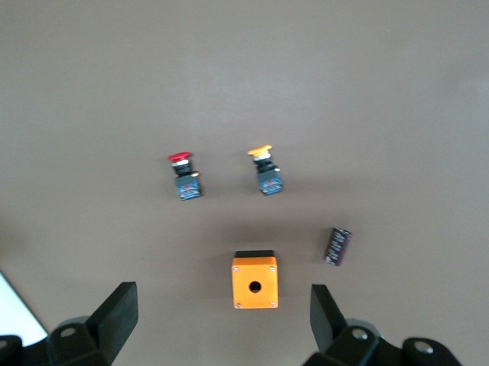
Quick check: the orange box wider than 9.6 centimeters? No
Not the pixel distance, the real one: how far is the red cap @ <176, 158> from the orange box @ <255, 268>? 22.3 centimeters
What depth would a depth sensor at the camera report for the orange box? 48.2 centimeters
